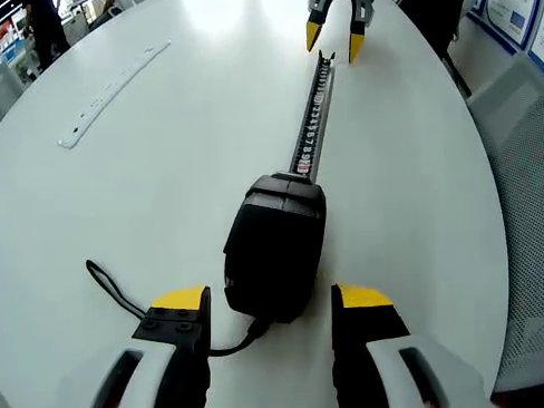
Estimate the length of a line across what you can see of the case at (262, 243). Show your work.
Real size ≈ 4.2 cm
Opposite edges: (228, 236), (320, 255)
Apparent size = sqrt((320 - 228)^2 + (255 - 236)^2) = 94 px
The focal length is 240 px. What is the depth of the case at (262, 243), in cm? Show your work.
Depth = focal length * real size / apparent size = 240 * 4.2 / 94 = 10.7 cm
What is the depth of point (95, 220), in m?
0.18
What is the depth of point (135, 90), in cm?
30.4
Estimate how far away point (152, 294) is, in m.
0.15
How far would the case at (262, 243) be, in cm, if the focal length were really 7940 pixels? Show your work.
Depth = focal length * real size / apparent size = 7940 * 4.2 / 94 = 354.8 cm
